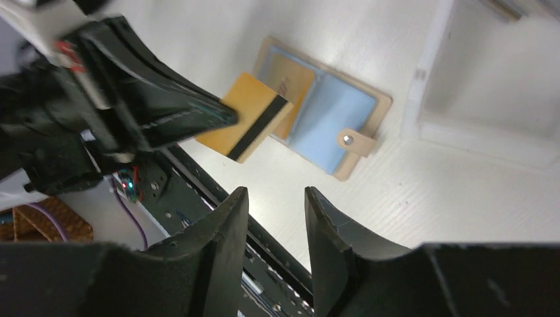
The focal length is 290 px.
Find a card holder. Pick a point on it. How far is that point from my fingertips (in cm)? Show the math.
Where the fingertips would meet: pixel (275, 191), depth ≈ 15.0 cm
Card holder: pixel (341, 108), depth ≈ 30.1 cm
Forward = object depth - fingertip depth = 30.1 - 15.0 = 15.1 cm
Right of the fingertips ≈ 6.7 cm
Down from the fingertips ≈ -7.0 cm
Total distance = √(forward² + right² + down²) = √(15.1² + 6.7² + (-7.0)²) = 17.9 cm
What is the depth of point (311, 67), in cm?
30.8
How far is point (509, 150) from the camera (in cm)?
21.1
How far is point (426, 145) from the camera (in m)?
0.277
